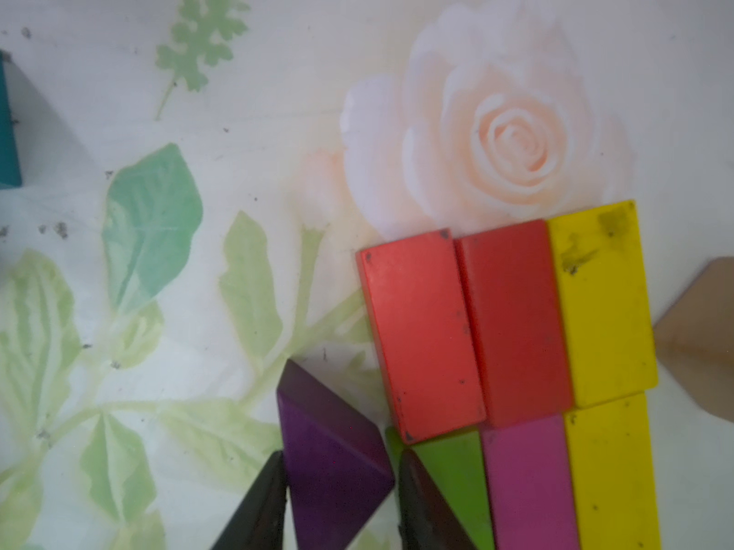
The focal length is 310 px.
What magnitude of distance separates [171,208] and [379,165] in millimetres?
72

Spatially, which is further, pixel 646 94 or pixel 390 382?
pixel 646 94

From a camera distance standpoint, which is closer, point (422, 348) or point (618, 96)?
point (422, 348)

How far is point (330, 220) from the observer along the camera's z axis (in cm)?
10.7

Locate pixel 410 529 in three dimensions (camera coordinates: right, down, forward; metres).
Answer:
(0.011, 0.063, 0.080)

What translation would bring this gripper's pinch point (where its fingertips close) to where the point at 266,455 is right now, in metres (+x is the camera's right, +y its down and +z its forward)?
(-0.029, 0.007, 0.014)

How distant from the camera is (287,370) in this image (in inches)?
3.87

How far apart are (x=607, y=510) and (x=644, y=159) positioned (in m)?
0.118

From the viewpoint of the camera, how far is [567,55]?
0.118 meters

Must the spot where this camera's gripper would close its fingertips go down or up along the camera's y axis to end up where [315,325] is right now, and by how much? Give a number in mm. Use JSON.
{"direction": "up", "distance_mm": 37}

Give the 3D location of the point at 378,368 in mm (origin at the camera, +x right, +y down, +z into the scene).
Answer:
(4, 32, 112)

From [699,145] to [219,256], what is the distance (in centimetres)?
17.9

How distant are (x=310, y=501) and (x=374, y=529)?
5.0cm

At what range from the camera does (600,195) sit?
12.2 centimetres

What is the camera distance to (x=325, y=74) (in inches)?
4.15

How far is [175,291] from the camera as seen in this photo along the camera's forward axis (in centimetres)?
10.0

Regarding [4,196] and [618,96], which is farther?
[618,96]

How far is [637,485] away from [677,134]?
0.389 feet

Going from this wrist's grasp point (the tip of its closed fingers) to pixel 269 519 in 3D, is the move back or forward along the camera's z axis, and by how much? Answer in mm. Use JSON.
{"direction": "back", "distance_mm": 25}

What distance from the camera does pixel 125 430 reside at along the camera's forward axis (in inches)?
3.91

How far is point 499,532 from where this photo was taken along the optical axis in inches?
4.15

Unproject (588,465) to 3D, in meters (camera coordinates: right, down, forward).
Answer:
(0.075, 0.061, 0.109)

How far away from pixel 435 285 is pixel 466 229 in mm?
28

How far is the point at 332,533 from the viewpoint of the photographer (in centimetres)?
8.0

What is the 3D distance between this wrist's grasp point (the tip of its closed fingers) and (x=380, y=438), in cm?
1.5
